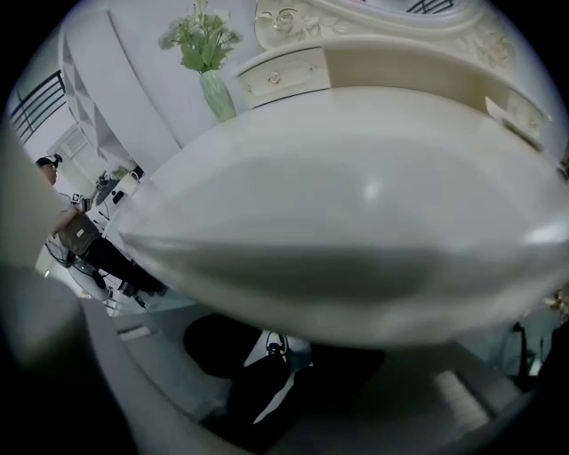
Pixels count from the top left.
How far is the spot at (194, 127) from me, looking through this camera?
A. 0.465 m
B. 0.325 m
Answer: A
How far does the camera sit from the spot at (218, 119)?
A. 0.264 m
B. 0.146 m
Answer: A
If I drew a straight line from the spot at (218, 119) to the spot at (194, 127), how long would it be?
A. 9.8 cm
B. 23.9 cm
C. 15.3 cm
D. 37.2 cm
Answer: D
